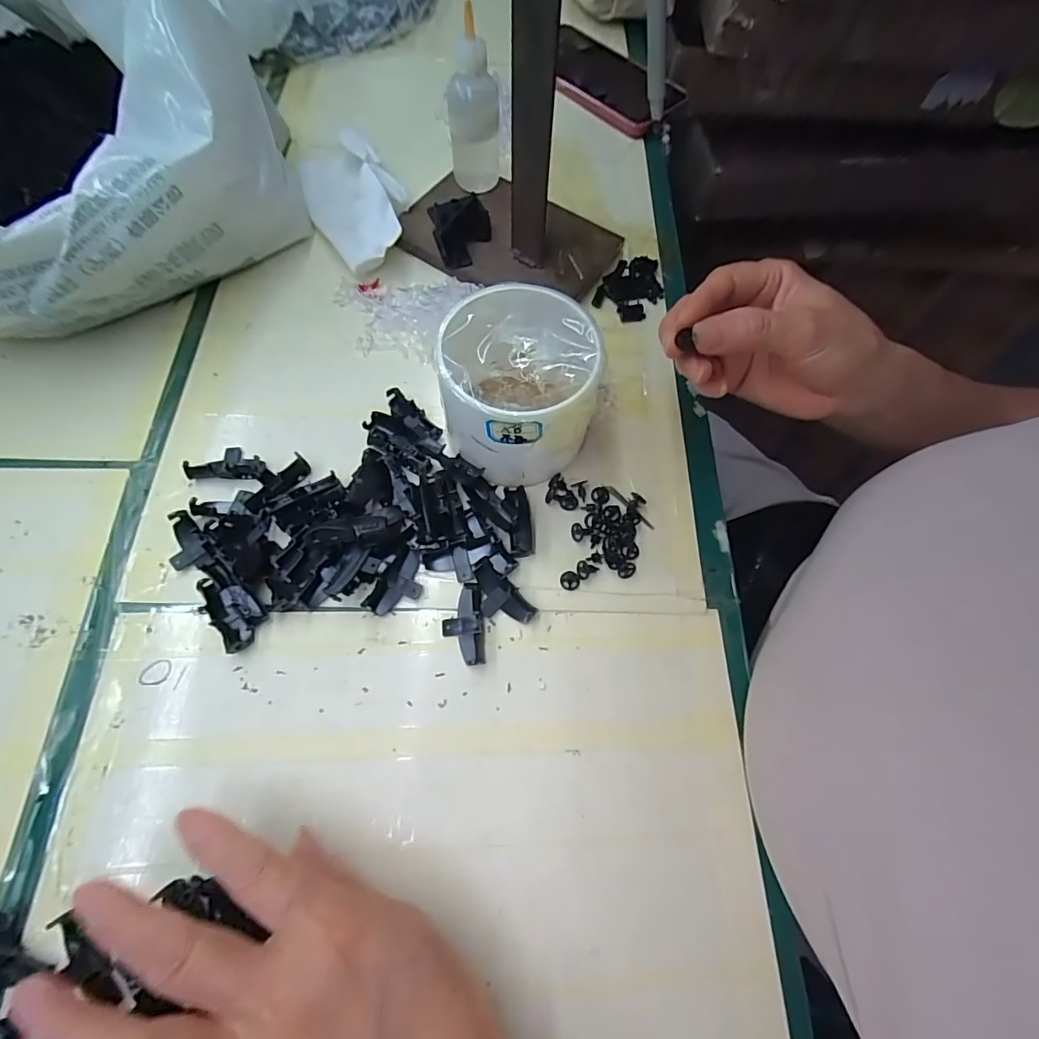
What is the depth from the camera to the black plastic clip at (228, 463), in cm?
29.2
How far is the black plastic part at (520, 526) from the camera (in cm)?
28.9
